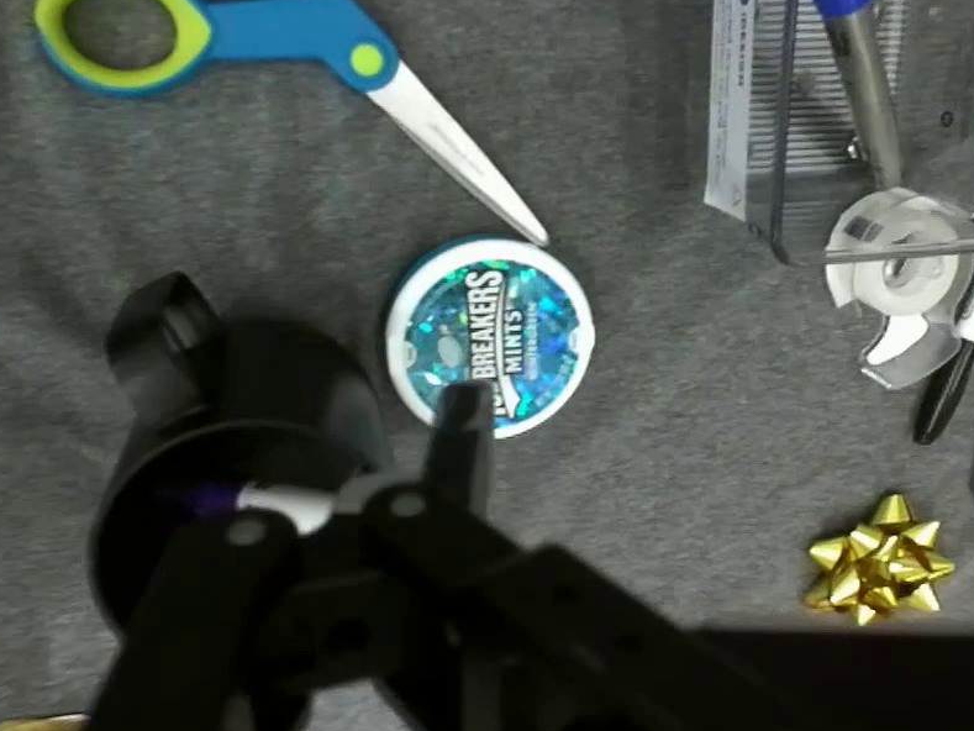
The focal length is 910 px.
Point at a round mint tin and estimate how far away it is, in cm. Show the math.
Pixel: (490, 311)
Endpoints: (388, 313), (589, 356)
Span in the image = √((589 − 388)² + (356 − 313)²) = 206 px
Real span ≈ 7.7 cm
Distance = focal length × real span / span in the image = 910 × 7.7 / 206 = 34.0 cm
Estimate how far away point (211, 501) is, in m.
0.27
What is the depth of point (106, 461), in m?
0.33
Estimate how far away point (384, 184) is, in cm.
32.1
